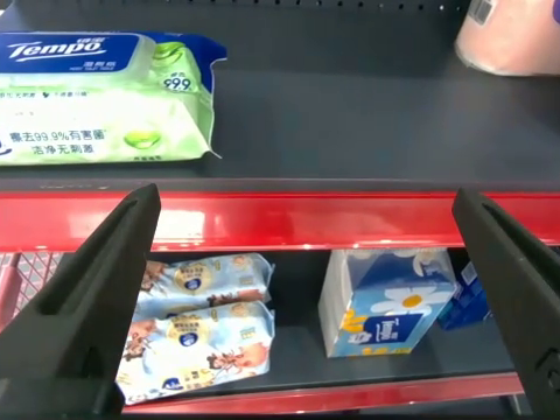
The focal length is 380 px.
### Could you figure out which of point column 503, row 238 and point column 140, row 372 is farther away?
Point column 140, row 372 sits farther back.

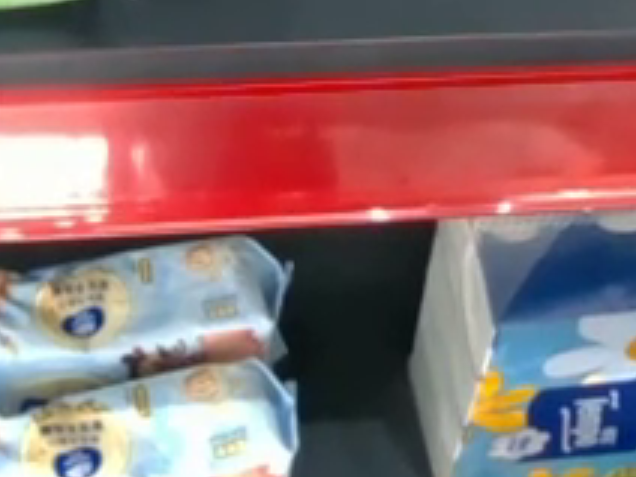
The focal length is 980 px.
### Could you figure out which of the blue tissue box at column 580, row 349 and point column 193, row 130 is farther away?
The blue tissue box at column 580, row 349 sits farther back.

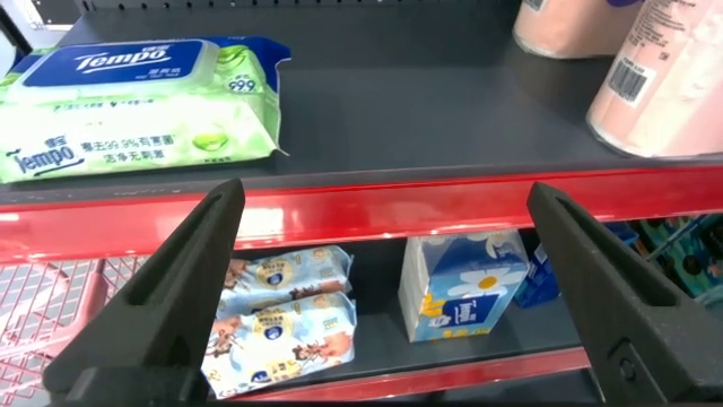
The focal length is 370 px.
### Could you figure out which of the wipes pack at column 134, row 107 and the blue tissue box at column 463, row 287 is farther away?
The blue tissue box sits farther back.

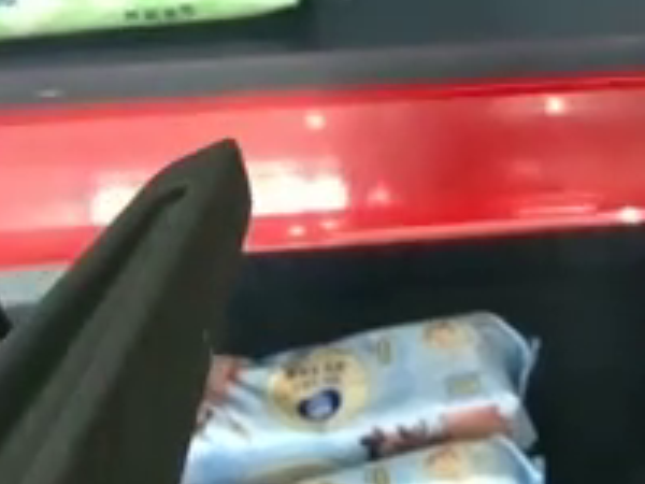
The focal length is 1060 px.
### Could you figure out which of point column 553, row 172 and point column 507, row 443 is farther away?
Point column 507, row 443 sits farther back.

